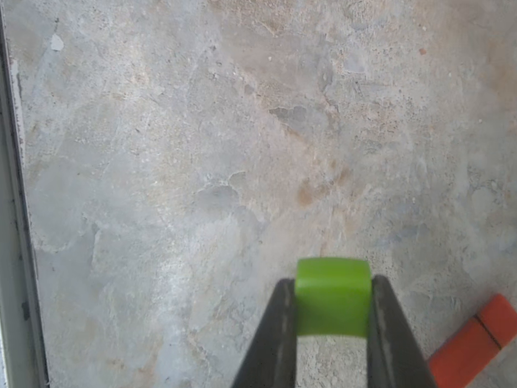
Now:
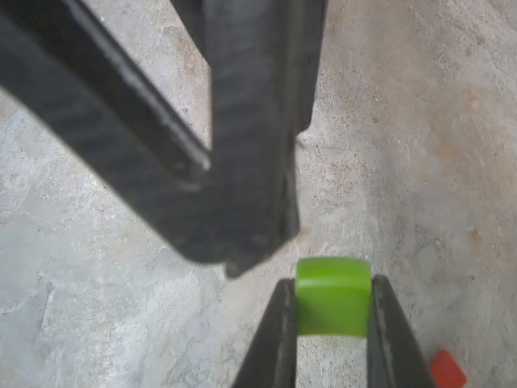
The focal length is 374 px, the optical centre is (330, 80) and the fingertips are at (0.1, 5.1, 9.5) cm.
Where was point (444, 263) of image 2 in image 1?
[500, 206]
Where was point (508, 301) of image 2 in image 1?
out of view
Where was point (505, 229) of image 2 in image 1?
out of view
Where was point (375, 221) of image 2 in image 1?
[423, 162]
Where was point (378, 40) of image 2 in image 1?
out of view
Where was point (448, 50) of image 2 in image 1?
out of view
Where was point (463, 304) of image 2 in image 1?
out of view
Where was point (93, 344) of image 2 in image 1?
[141, 281]
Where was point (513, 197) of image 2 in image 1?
out of view
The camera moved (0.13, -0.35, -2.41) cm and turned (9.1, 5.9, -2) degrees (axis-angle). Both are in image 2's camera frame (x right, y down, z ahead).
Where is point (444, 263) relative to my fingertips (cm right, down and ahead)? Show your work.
In image 1: (500, 206)
Lens distortion: small
Corrected for the turn = (500, 206) rotated by (-9.1, -5.9, 2) degrees = (460, 275)
Parallax in x = 460 - 444 = 16 px
Pixels from centre = 460 - 330 = 130 px
Depth = (focal length * move right - pixels from centre * move ahead) / parallax = (374 * 0.13 - 130 * (-2.41)) / 16 = (48.62 - (-313.3)) / 16 = 361.92 / 16 = 22.6 cm
Right of the camera ~ 6.9 cm
Down from the camera ~ 10.3 cm
From the fingertips = (right, down, depth) - fingertips = (6.9, 10.3, 22.6) - (0.1, 5.1, 9.5) = (6.8, 5.2, 13.1) cm
Would the fingertips close on that exact spot? no
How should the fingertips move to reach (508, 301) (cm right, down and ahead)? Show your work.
In image 1: out of view, so can't triangulate
Estimated depth ~ 21.9 cm
Right of the camera ~ 10.5 cm
Down from the camera ~ 12.1 cm
From the fingertips = (right, down, depth) - fingertips = (10.5, 12.1, 21.9) - (0.1, 5.1, 9.5) = (10.4, 7.0, 12.4) cm
Would the fingertips close on that exact spot? no
